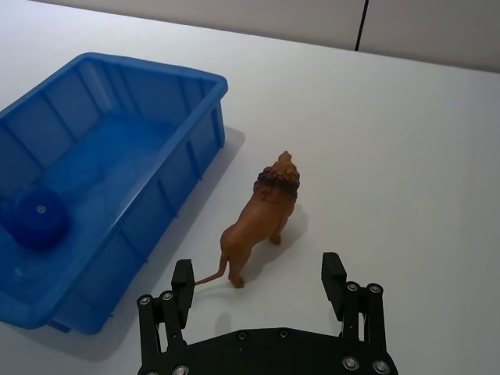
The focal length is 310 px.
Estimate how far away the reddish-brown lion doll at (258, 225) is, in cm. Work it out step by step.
True size ≈ 9.5 cm
Opposite edges: (228, 275), (295, 166)
Apparent size = √((295 − 228)² + (275 − 166)²) = 128 px
Distance = focal length × true size ÷ apparent size = 310 × 9.5 ÷ 128 = 23.0 cm
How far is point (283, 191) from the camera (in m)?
0.224
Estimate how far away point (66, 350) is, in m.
0.224
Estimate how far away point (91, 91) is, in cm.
34.8
